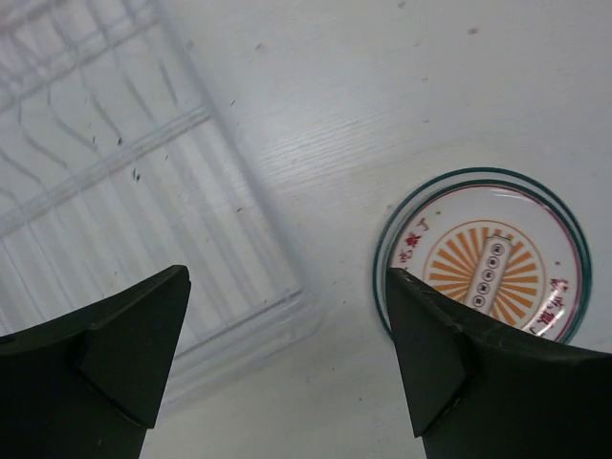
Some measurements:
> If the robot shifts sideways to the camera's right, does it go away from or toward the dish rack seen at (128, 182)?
away from
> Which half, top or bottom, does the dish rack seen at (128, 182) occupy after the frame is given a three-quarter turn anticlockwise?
top
